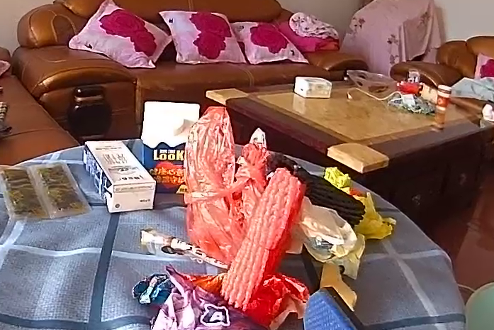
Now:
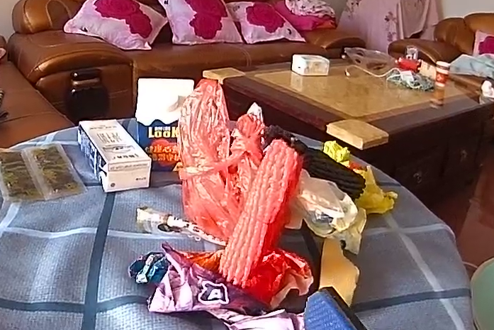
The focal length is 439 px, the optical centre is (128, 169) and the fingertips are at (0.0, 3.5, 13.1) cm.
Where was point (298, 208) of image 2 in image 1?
[299, 234]
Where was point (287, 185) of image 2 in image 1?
[289, 213]
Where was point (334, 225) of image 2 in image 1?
[334, 251]
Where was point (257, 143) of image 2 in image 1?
[261, 170]
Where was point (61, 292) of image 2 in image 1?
[65, 311]
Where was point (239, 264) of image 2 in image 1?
[240, 288]
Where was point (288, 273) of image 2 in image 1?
[288, 297]
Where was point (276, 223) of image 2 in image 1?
[277, 249]
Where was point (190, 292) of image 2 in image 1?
[193, 313]
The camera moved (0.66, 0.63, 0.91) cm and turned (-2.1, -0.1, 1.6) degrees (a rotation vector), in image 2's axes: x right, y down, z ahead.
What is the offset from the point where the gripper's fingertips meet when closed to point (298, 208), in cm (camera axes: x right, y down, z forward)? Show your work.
In image 1: (299, 234)
Lens distortion: too large to triangulate
Depth by eye ≈ 33.3 cm
Right of the camera ≈ 13.6 cm
Down from the camera ≈ 3.1 cm
Offset = (right, down, depth) - fingertips = (13.6, 3.1, 33.3) - (0.0, 3.5, 13.1) = (13.6, -0.4, 20.2) cm
Between the fingers? no
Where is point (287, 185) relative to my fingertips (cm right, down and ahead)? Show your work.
In image 1: (289, 213)
Lens distortion: small
With the camera's turn undone = (289, 213) rotated by (2.1, 0.1, -1.6) degrees = (290, 192)
Disparity in y = 192 - 185 = 7 px, too small to triangulate
Depth by eye ≈ 30.4 cm
Right of the camera ≈ 11.5 cm
Down from the camera ≈ 1.2 cm
Offset = (right, down, depth) - fingertips = (11.5, 1.2, 30.4) - (0.0, 3.5, 13.1) = (11.5, -2.3, 17.3) cm
Between the fingers? no
